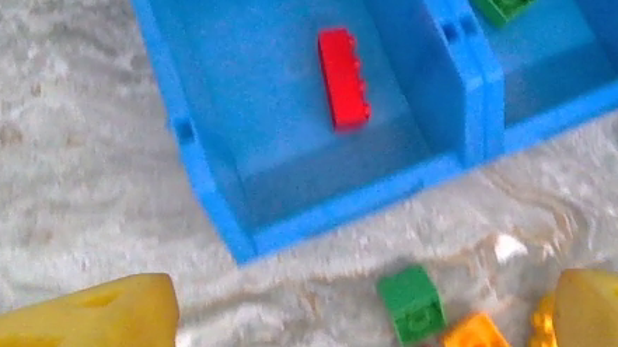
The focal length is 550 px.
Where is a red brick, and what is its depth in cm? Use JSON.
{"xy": [344, 79], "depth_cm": 35.6}
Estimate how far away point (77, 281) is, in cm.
34.2
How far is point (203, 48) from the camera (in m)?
0.387
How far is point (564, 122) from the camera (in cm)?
33.6
